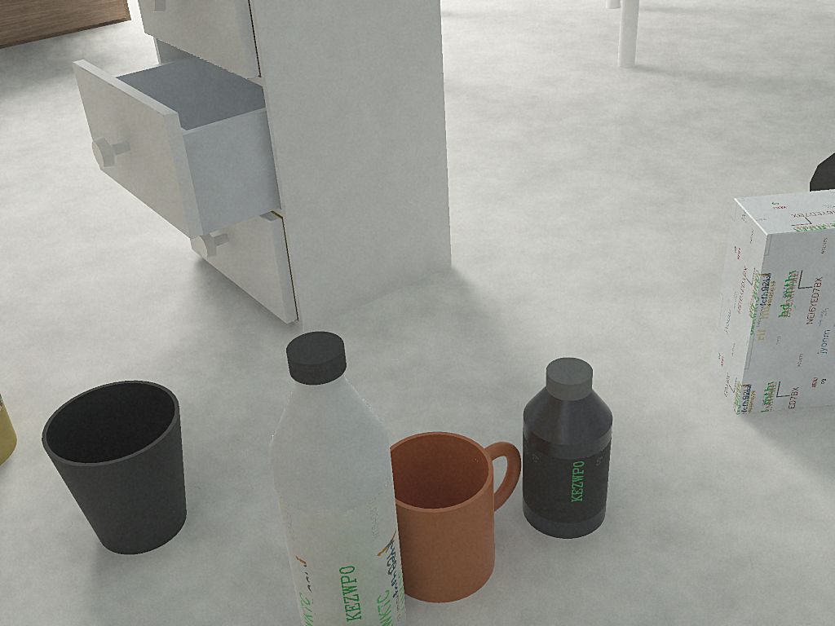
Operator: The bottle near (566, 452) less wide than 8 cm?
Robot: yes
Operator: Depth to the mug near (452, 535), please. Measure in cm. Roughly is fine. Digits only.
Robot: 55
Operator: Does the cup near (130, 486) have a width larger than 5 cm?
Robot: yes
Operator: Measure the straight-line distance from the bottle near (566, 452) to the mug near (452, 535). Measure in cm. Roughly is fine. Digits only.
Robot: 9
